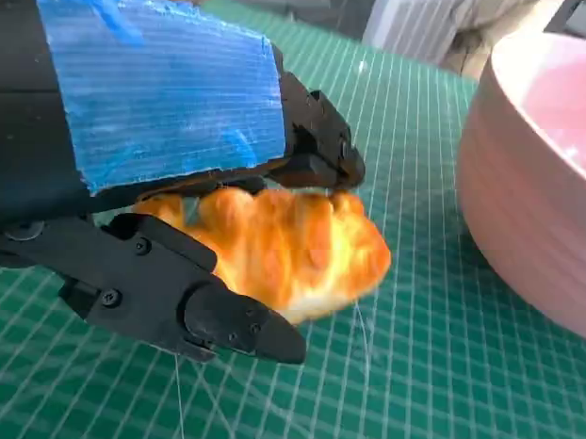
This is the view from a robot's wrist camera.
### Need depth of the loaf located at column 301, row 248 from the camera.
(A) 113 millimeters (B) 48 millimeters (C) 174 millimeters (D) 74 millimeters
A

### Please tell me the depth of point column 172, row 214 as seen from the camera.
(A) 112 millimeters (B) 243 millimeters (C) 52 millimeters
A

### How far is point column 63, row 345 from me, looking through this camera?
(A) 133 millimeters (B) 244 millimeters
A

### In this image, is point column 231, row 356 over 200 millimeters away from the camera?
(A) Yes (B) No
B

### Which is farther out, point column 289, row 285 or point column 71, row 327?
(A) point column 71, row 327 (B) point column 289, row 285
A

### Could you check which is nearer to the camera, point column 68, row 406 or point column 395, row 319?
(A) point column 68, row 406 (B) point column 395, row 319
A

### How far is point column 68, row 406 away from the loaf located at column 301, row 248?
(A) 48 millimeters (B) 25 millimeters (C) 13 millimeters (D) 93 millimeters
D

